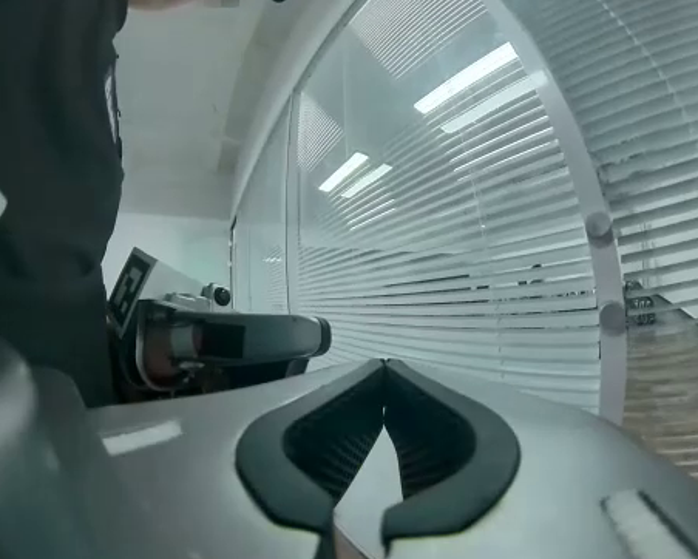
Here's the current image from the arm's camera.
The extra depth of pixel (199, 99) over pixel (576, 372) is 1.5 m.
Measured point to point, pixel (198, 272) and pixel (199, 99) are 2.0 m apart.
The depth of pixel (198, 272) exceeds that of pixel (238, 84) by 1.3 m.
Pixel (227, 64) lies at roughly 1.4 m from the camera.
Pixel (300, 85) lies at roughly 0.9 m from the camera.
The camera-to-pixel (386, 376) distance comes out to 0.1 m.
